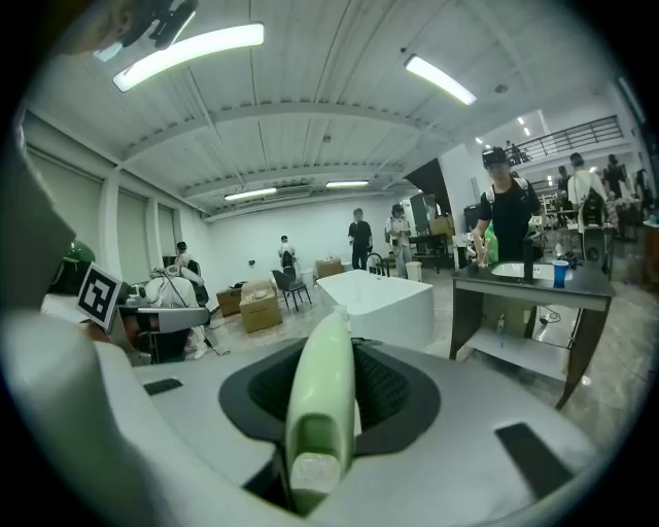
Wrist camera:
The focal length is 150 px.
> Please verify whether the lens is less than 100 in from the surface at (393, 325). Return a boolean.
True
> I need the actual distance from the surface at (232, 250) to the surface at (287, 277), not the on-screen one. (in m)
2.852 m
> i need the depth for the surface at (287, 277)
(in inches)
101.2 in
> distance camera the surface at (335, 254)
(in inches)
197.9 in
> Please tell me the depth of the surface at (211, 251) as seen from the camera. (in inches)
154.5 in
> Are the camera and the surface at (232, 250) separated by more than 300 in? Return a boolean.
False
